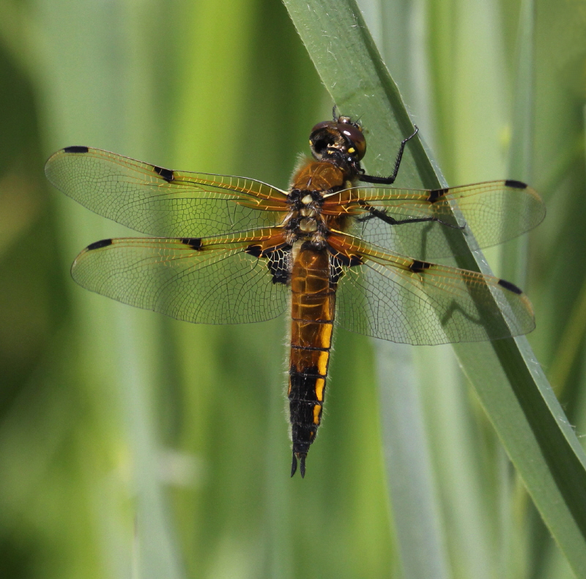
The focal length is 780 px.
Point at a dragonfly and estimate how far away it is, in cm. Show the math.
Position in the image: (302, 251)
Opposite edges: (49, 178), (521, 291)
Span in the image = sqrt((521 - 49)**2 + (291 - 178)**2) = 485 px
Actual span ~ 6.0 cm
Depth = focal length * actual span / span in the image = 780 * 6.0 / 485 = 9.6 cm
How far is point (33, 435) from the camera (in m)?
0.109
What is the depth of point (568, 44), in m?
0.101
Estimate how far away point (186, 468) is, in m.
0.099
